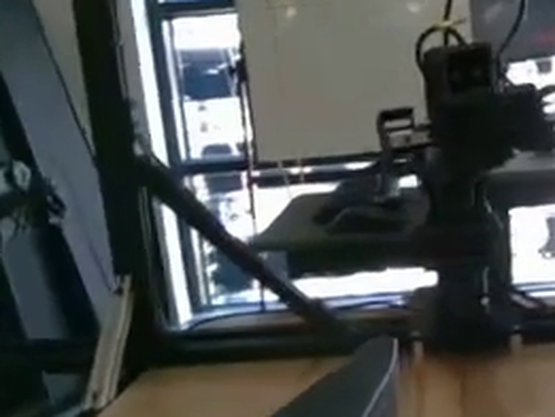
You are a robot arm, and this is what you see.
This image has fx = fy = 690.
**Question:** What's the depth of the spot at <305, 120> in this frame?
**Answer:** approx. 3476 millimeters

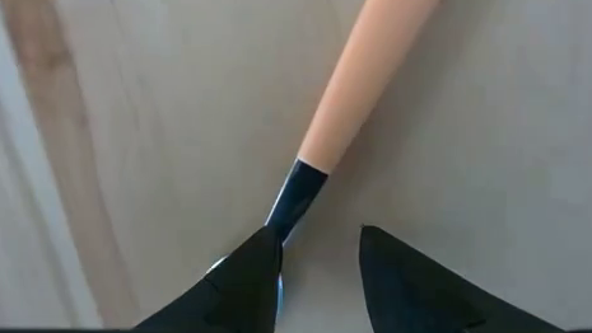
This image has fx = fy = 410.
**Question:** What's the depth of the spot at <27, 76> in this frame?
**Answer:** approx. 103 millimeters

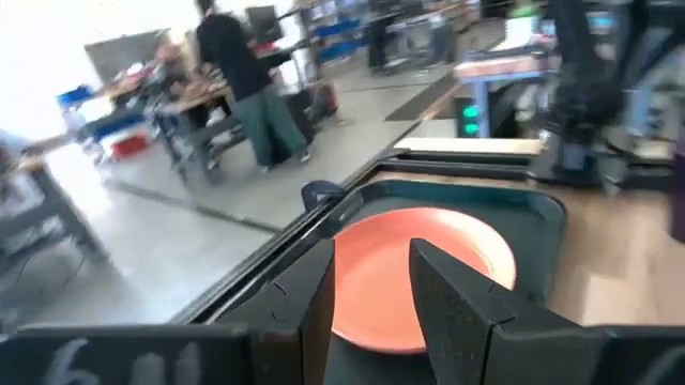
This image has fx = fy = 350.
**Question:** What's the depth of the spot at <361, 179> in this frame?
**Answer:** approx. 731 millimeters

